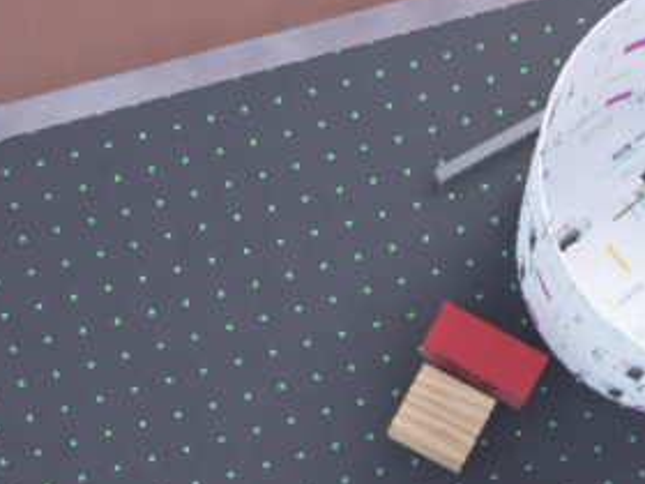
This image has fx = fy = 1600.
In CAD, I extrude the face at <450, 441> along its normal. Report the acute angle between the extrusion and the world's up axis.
About 0 degrees.

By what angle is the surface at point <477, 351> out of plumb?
About 90 degrees.

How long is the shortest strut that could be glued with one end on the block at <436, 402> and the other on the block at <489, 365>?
About 0.7 cm.

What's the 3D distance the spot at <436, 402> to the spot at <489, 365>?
About 4.2 cm.

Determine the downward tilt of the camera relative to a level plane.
About 77 degrees.

